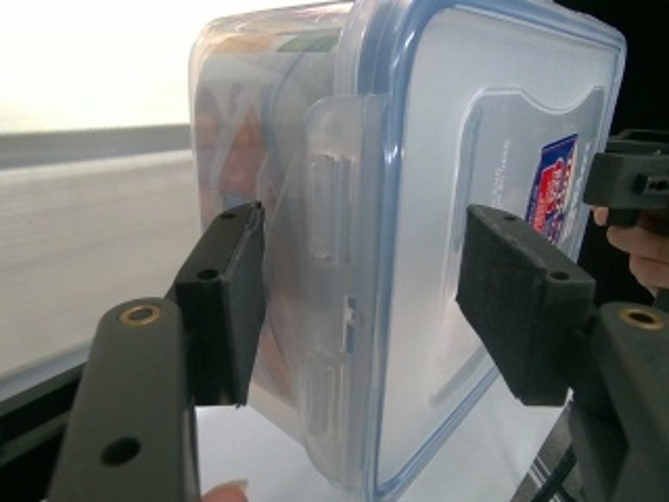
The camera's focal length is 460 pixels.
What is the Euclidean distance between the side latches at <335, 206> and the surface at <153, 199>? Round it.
32 cm
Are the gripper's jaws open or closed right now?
The gripper's jaws are open.
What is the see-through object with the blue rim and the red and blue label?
It is a plastic storage container with a snap-on lid.
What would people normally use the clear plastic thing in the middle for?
It is normally used for storing food or other small items.
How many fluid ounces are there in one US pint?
16 fluid ounces
